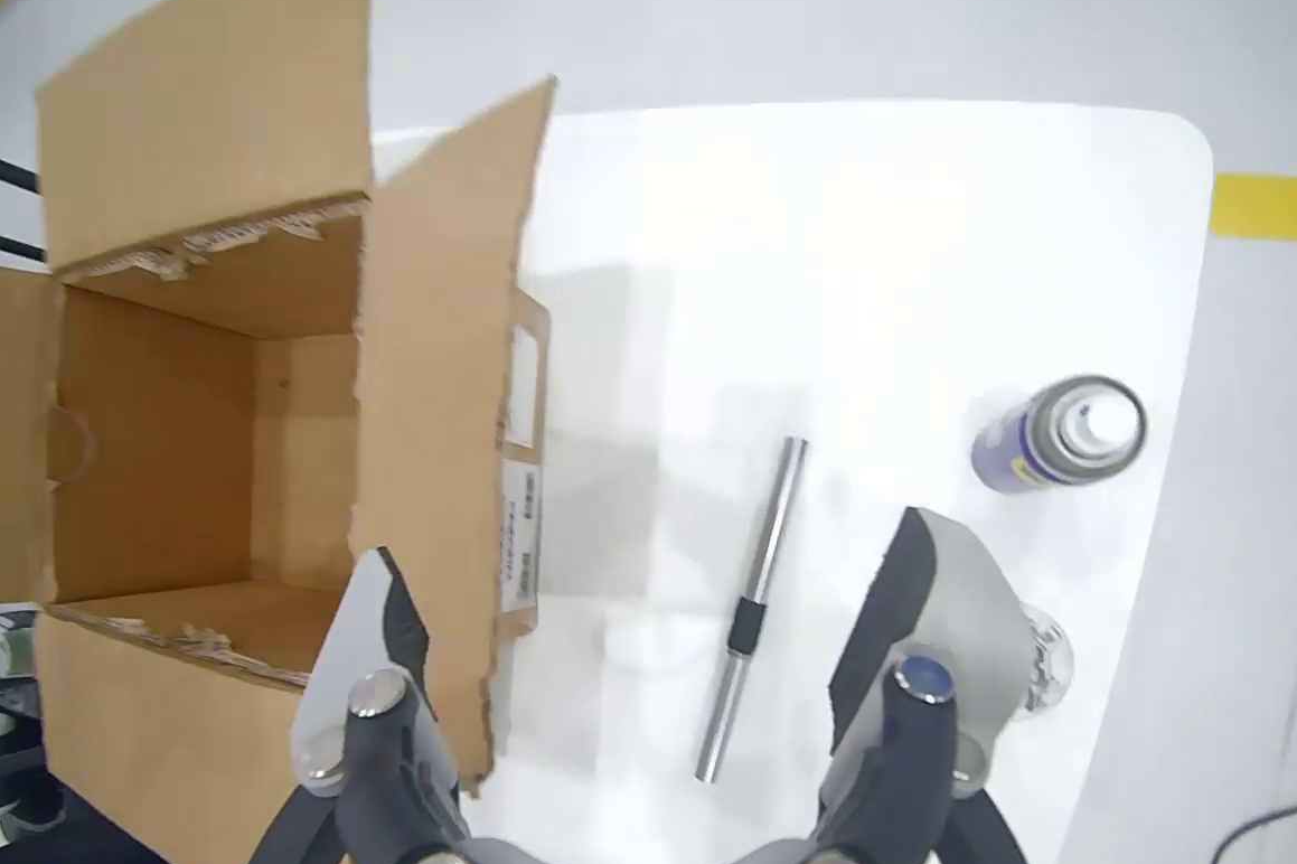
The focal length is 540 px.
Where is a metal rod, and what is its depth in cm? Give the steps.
Location: (764, 571)
Opposite edges: (707, 782), (793, 437)
Span in pixels = sqrt((793 - 707)^2 + (782 - 437)^2) = 356 px
Real span ≈ 22.6 cm
Depth = focal length * real span / span in pixels = 540 * 22.6 / 356 = 34.3 cm
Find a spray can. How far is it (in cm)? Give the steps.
Location: (1061, 438)
Opposite edges: (1042, 389), (1074, 486)
Span in pixels = sqrt((1074 - 1042)^2 + (486 - 389)^2) = 102 px
Real span ≈ 4.1 cm
Depth = focal length * real span / span in pixels = 540 * 4.1 / 102 = 21.7 cm
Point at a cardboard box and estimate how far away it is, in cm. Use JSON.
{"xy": [219, 403], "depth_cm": 45.2}
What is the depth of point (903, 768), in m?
0.07
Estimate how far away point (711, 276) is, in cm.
34.7
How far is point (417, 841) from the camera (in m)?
0.07
